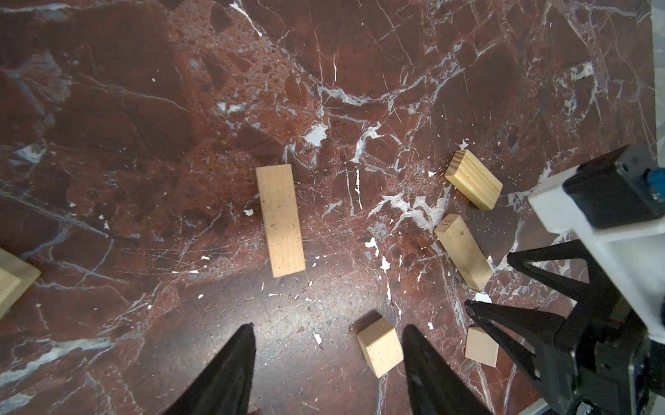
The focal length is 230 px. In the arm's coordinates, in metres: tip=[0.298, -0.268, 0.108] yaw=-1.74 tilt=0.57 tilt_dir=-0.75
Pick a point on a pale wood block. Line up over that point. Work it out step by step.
Pale wood block: at (455, 238)
Going straight down, the gripper lands at: (288, 275)
Error right in the image ≈ 0.159 m
Error up in the image ≈ 0.022 m
Image right, in the arm's axes = (cos(yaw), sin(yaw)) = (cos(-1.74), sin(-1.74)) = (-0.168, -0.986)
Image up, in the arm's axes = (-sin(yaw), cos(yaw)) = (0.986, -0.168)
Move = error right * image right + error up * image up = 0.159 * (-0.168, -0.986) + 0.022 * (0.986, -0.168) = (-0.005, -0.160) m
New position = tip + move = (0.298, -0.268) + (-0.005, -0.160) = (0.293, -0.428) m
Distance to move = sqrt((-0.005)^2 + (-0.160)^2) = 0.160 m
Lined up to begin with (within 0.02 m)? 0.160 >= 0.02, so no
